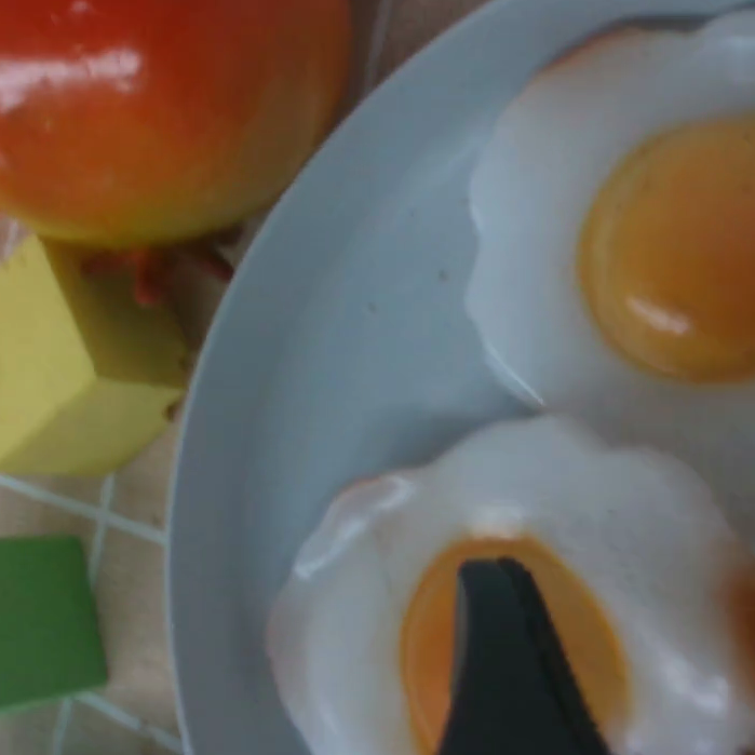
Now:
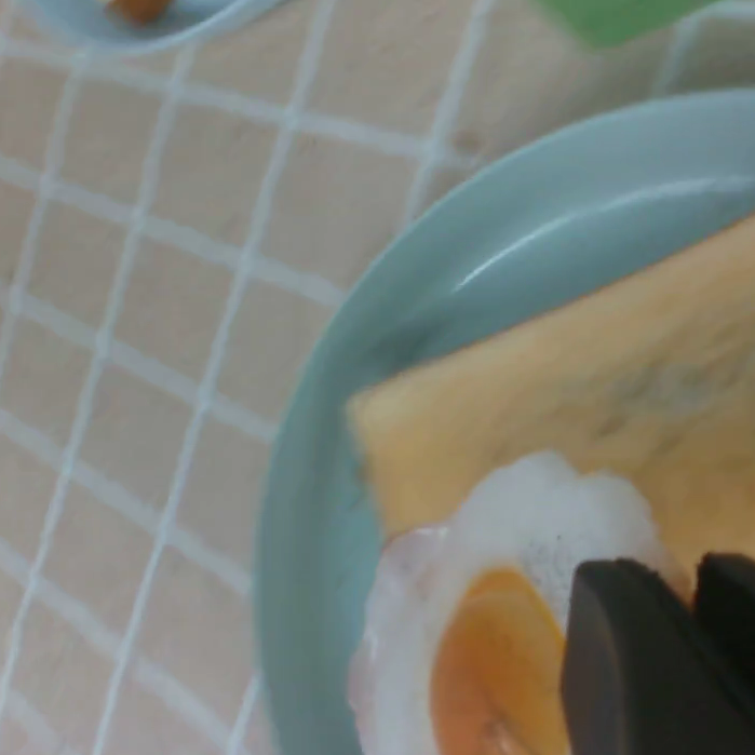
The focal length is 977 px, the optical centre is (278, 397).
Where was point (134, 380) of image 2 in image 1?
out of view
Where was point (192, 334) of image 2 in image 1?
out of view
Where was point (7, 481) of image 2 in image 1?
out of view
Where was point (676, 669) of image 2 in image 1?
on the gripper
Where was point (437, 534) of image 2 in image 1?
moved
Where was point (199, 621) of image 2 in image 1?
out of view
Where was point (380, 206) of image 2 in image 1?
out of view
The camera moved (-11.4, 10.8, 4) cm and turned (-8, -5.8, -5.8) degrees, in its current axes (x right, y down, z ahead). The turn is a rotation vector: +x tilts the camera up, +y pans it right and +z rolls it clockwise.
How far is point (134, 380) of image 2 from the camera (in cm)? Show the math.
In image 1: out of view, so can't triangulate
Depth ≈ 30.2 cm
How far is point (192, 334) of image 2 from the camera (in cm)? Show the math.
In image 1: out of view, so can't triangulate
Depth ≈ 28.7 cm
